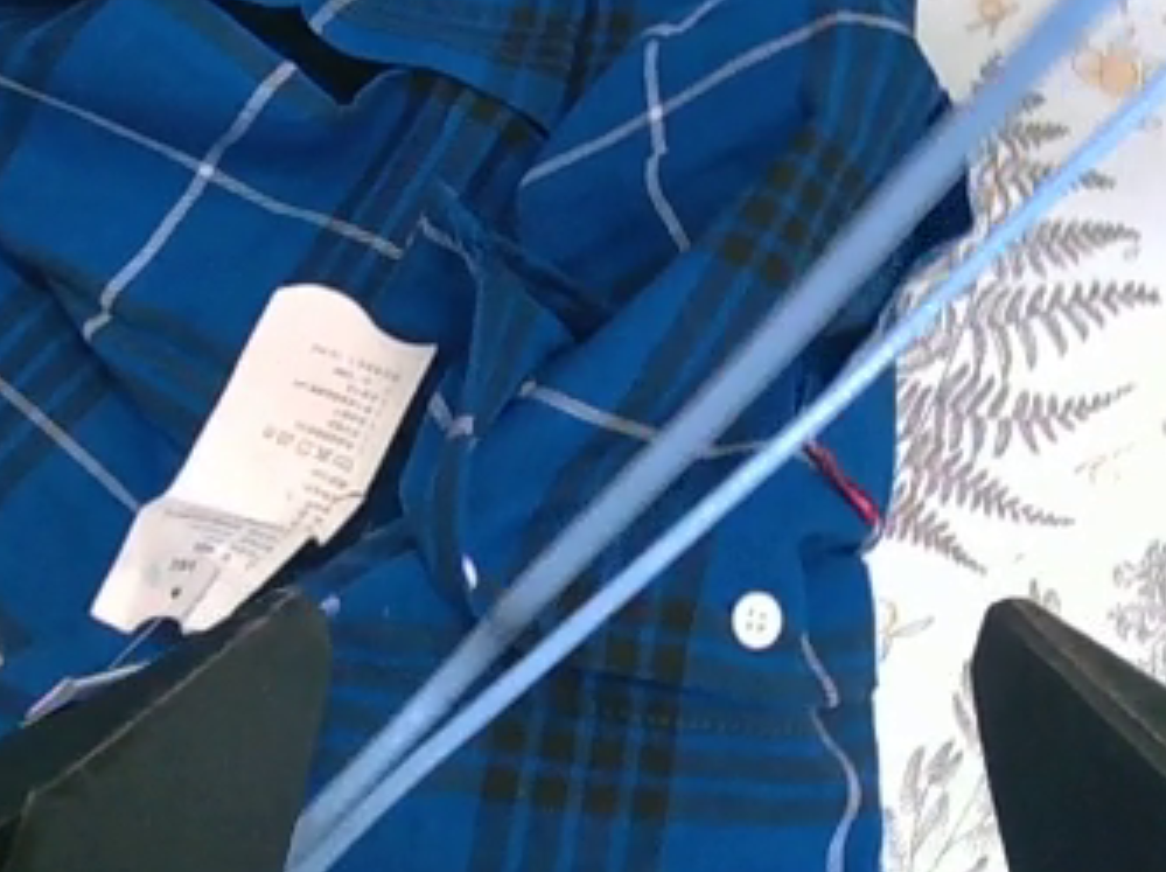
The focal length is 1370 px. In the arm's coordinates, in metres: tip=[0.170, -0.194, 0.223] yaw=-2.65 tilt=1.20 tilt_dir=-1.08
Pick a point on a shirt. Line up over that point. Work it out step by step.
Shirt: at (96, 19)
Spot straight below the gripper: (663, 749)
Error right in the image ≈ -0.143 m
Error up in the image ≈ 0.178 m
Image right, in the arm's axes = (cos(yaw), sin(yaw)) = (cos(-2.65), sin(-2.65)) = (-0.882, -0.472)
Image up, in the arm's axes = (-sin(yaw), cos(yaw)) = (0.472, -0.882)
Move = error right × image right + error up × image up = -0.143 × (-0.882, -0.472) + 0.178 × (0.472, -0.882) = (0.210, -0.090) m
Goal = tip + move = (0.170, -0.194) + (0.210, -0.090) = (0.380, -0.284) m
Length of the move = √(0.210² + (-0.090)²) = 0.228 m
Lined up before the move (within 0.02 m)? 0.228 ≥ 0.02, so no
